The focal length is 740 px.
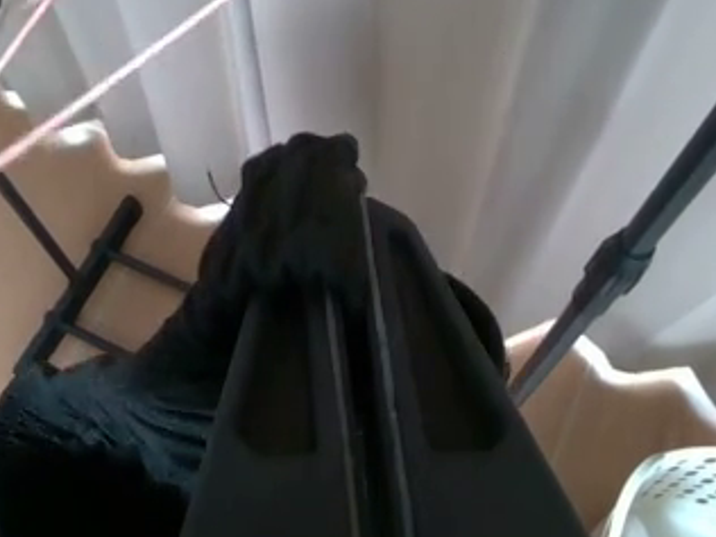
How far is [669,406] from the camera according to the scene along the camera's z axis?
4.076ft

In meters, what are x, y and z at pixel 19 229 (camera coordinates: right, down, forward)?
(-0.644, -0.073, 1.321)

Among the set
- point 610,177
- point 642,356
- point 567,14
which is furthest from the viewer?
point 642,356

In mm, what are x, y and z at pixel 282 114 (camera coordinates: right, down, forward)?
(-104, -208, 975)

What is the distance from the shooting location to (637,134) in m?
0.77

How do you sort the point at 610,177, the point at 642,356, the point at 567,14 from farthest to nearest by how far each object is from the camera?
the point at 642,356
the point at 610,177
the point at 567,14

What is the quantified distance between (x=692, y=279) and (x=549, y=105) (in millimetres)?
370

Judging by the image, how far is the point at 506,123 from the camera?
821 mm

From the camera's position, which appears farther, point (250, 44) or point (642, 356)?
point (642, 356)

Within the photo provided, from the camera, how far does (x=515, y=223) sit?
1.00 meters

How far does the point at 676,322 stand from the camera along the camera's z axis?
108.9 cm

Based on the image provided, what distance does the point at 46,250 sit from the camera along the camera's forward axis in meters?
1.27

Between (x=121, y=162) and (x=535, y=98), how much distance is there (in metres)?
0.86

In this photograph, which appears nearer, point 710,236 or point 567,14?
point 567,14

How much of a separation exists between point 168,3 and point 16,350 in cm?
71.1

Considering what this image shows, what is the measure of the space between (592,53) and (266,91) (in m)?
0.42

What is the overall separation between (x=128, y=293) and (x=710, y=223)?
908 millimetres

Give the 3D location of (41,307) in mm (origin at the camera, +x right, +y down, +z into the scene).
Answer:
(-570, 70, 1261)

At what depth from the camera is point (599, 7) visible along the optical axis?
62.2 cm

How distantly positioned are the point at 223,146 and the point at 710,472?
32.76 inches

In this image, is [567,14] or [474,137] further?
[474,137]

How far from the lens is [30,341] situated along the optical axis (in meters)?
1.24

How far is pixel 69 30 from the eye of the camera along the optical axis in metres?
1.02
